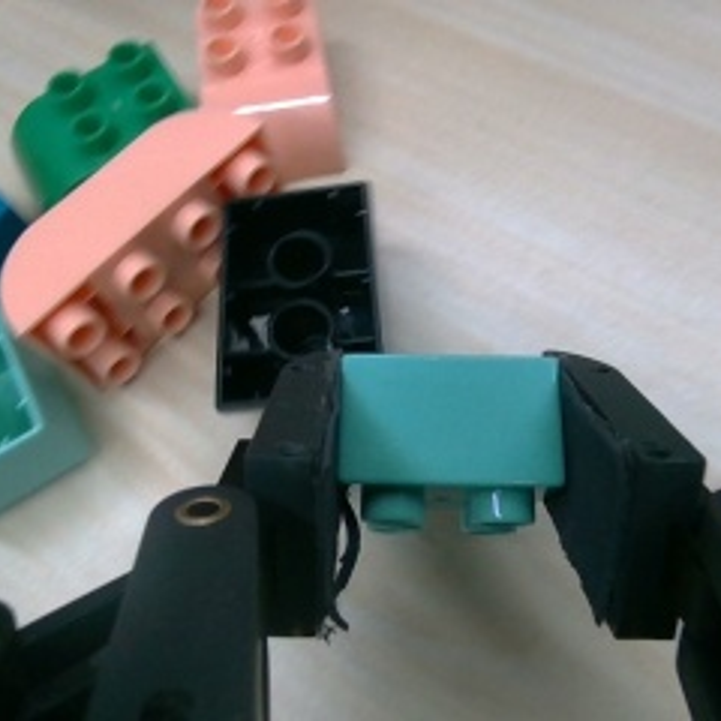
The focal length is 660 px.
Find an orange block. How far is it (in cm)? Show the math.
Location: (109, 268)
Edge pixels: (39, 345), (260, 124)
Span in pixels = √((260 − 39)² + (345 − 124)²) = 313 px
Real span ≈ 6.3 cm
Distance from the camera = focal length × real span / span in pixels = 660 × 6.3 / 313 = 13.3 cm
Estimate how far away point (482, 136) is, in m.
0.171
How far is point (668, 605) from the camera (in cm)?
7.5
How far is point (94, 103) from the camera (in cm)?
16.0
